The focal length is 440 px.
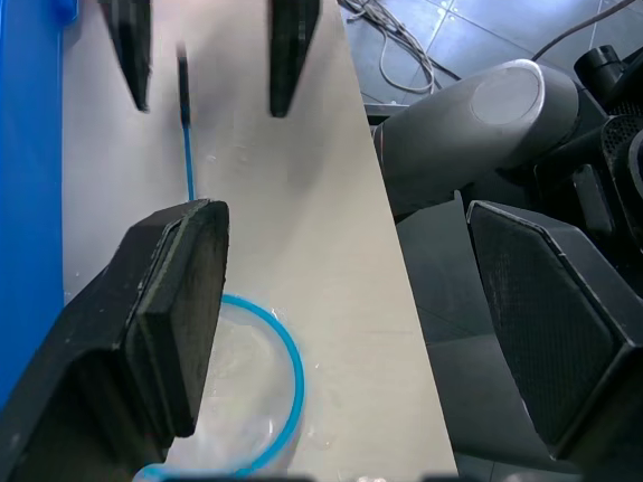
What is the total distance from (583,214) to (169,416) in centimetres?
34.9

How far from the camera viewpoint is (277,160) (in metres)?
0.220

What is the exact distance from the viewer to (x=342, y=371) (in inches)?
7.13

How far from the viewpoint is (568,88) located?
35.5cm

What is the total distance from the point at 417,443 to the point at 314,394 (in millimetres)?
45

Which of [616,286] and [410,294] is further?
[410,294]

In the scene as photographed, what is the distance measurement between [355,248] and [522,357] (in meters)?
0.132

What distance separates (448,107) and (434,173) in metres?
0.064

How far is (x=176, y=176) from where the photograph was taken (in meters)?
0.209

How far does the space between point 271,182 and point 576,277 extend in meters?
0.166

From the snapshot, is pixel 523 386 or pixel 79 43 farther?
pixel 79 43

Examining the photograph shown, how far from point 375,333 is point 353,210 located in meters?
0.061

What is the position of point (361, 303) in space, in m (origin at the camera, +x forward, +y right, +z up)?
(0.195, 0.018, -0.028)

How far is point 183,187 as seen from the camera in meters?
0.207

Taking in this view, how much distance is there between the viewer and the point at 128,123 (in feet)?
0.714

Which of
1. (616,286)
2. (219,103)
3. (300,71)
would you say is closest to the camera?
(616,286)

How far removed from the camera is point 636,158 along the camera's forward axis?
0.296 meters

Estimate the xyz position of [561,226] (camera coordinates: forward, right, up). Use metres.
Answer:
(0.077, 0.042, 0.003)

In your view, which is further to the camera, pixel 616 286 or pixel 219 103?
pixel 219 103

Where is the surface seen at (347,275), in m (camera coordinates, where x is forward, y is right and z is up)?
(0.200, 0.012, -0.016)

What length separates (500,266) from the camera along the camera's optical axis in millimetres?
86

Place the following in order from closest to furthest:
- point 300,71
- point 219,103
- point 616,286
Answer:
point 616,286
point 300,71
point 219,103

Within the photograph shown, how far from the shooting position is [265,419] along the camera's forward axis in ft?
0.563
